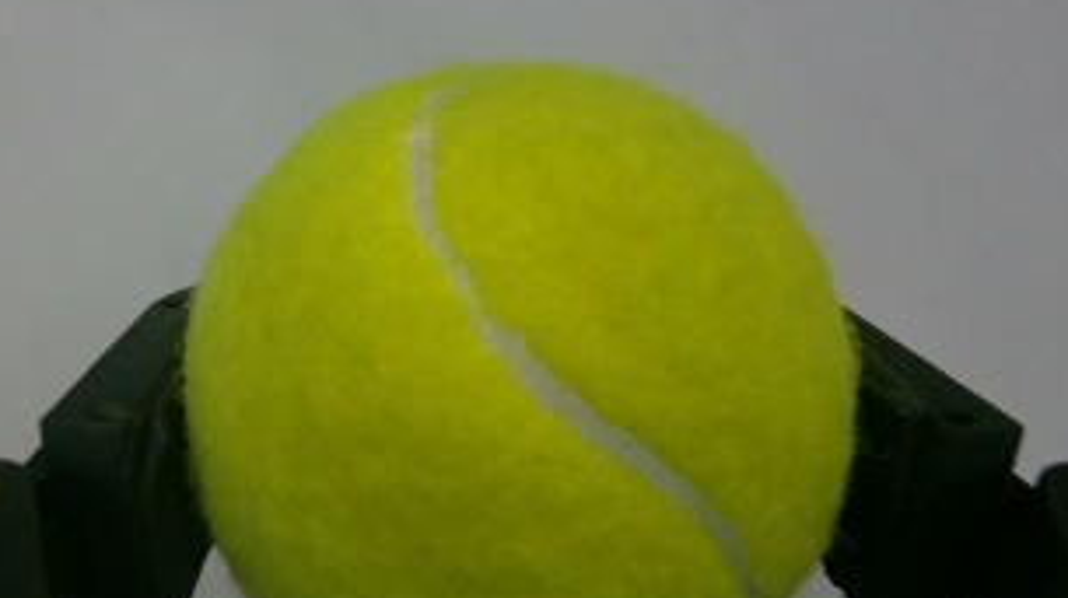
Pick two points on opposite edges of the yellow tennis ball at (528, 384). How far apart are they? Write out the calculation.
Actual size ≈ 5.6 cm
Opposite edges: (187, 384), (852, 384)
Size in the image = 852 - 187 = 665 px
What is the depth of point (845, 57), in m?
0.216
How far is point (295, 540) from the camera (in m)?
0.058
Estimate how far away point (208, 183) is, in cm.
19.3
